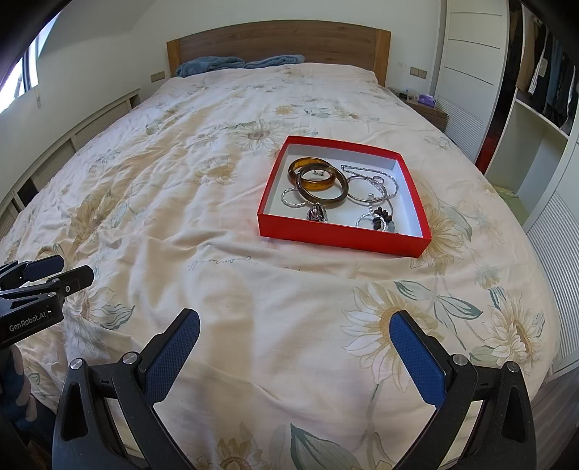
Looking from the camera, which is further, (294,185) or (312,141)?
(312,141)

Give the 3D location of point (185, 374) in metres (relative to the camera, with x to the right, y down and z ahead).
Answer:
(-0.092, 0.108, 0.149)

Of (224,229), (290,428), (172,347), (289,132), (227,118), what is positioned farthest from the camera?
(227,118)

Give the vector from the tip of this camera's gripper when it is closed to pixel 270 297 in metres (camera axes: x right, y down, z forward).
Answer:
(-0.024, 0.010, 0.074)

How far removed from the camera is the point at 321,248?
9.80 inches

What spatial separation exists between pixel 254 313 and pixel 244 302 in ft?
0.052

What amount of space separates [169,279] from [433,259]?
31.6cm

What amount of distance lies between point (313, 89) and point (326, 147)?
697 millimetres

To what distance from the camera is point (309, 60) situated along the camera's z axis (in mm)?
1298

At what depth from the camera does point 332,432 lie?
11.6 centimetres

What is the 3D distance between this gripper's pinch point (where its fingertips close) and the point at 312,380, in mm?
72

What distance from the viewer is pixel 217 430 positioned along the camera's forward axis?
4.84 inches

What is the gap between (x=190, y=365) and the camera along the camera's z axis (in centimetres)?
15.4

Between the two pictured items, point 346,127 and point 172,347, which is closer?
point 172,347

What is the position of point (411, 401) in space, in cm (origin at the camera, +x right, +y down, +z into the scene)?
(8.9, 11.8, 12.3)

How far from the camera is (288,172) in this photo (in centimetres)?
33.0

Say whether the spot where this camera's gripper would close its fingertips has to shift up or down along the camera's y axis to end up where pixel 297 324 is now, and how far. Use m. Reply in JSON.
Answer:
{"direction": "down", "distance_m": 0.030}

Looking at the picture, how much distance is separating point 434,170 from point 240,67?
1.549 metres

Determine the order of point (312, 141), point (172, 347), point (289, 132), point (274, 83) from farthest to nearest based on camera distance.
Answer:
point (274, 83) > point (289, 132) > point (312, 141) > point (172, 347)

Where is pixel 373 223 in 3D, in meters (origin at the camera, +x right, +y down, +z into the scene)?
(0.105, -0.031, 0.284)

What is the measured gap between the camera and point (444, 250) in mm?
245

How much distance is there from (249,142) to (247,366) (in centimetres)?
41.4

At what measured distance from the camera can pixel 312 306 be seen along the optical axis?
191mm

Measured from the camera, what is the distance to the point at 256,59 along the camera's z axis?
4.167 ft

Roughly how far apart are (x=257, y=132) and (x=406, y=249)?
1.315 feet

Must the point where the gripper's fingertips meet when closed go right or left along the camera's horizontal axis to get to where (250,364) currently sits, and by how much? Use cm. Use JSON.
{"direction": "left", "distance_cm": 3.8}

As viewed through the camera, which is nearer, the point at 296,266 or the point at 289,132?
the point at 296,266
